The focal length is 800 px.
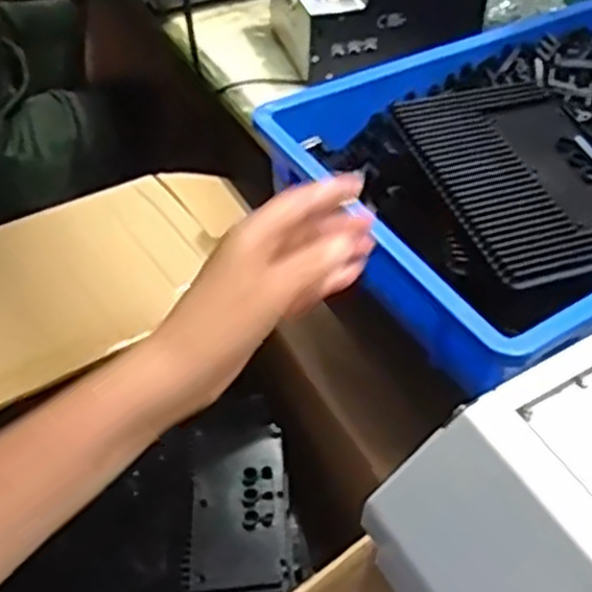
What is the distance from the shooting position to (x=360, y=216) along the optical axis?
494mm

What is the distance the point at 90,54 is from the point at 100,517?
69.0cm

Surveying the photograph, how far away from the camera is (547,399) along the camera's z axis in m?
0.35

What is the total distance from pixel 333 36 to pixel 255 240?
14.59 inches

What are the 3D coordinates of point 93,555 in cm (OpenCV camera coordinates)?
(-14.2, 18.4, 58.8)

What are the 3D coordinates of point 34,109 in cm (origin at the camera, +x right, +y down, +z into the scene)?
(-31.9, -23.0, 100.5)

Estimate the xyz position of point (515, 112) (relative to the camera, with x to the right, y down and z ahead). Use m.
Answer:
(0.166, -0.139, 0.593)

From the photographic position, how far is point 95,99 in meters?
1.07

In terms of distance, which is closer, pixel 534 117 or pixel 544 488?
pixel 544 488

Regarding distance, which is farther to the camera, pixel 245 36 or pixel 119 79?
pixel 119 79

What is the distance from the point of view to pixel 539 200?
1.741ft

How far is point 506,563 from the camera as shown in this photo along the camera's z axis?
321 mm

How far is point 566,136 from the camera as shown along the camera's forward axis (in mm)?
570

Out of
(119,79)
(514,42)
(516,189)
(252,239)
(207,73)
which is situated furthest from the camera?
(119,79)

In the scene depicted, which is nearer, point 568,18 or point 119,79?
point 568,18

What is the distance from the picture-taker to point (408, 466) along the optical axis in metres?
0.35

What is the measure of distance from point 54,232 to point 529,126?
42.2 centimetres

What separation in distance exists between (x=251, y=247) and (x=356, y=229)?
0.09 meters

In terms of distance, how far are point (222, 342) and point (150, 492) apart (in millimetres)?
236

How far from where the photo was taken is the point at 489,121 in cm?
58.2

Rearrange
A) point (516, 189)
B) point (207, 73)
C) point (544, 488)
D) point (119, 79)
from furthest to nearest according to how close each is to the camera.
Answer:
point (119, 79), point (207, 73), point (516, 189), point (544, 488)

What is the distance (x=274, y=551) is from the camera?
58.0 cm

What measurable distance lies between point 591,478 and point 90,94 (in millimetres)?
906
